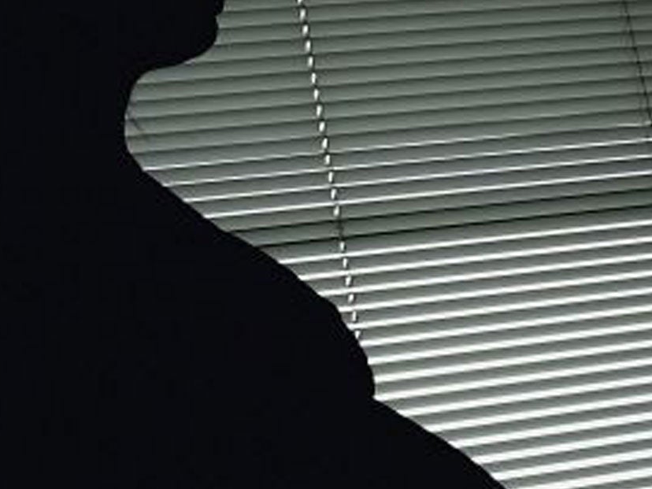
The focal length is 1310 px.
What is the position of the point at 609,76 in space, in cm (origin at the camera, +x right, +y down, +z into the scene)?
(47, -28, 220)

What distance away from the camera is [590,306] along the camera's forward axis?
2.04m

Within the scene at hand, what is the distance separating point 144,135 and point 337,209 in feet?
1.06

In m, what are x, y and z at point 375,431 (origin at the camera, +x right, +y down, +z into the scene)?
(0.03, 0.12, 0.81)

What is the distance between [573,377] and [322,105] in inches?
22.8

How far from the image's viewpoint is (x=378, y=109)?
83.2 inches

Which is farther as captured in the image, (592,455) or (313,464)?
(592,455)

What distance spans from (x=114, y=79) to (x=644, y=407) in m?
1.35

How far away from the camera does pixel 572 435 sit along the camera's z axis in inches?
77.0

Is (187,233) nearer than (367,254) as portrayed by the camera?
Yes

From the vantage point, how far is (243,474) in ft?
2.24

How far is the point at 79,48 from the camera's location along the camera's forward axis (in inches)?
32.0

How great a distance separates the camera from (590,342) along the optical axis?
6.61 ft

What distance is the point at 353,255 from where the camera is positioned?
2.02m

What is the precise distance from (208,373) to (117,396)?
54 millimetres

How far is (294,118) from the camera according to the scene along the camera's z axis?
2072mm

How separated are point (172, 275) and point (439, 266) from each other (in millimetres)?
1315

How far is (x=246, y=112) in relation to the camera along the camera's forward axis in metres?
2.04

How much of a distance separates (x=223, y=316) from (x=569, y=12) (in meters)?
1.63

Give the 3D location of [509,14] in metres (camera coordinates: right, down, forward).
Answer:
(0.31, -0.38, 2.21)
